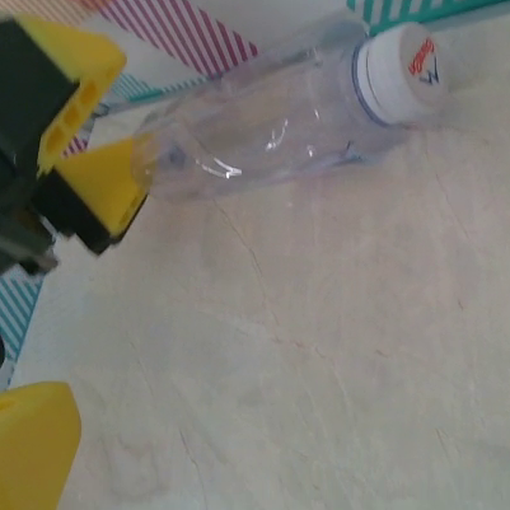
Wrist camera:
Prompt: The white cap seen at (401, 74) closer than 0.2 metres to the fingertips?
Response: yep

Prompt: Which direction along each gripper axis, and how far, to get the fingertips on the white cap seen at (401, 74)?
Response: right by 0.026 metres / up by 0.042 metres / forward by 0.099 metres

